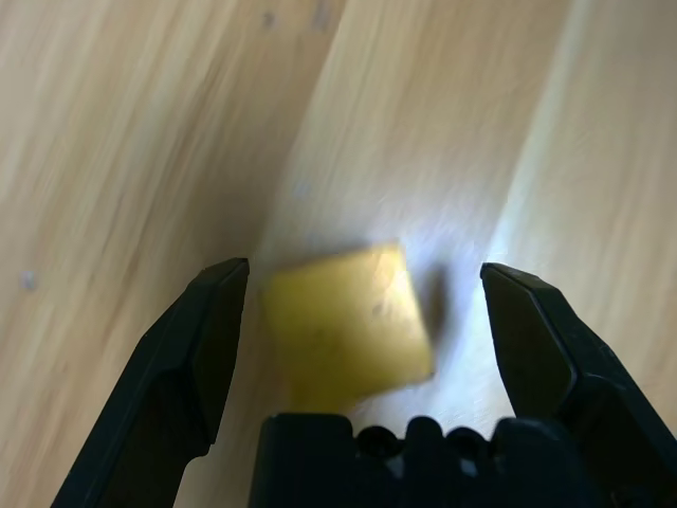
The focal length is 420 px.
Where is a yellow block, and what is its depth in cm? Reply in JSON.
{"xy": [347, 336], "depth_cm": 11.1}
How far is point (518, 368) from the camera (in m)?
0.098
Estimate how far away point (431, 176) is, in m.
0.151
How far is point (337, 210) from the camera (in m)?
0.149
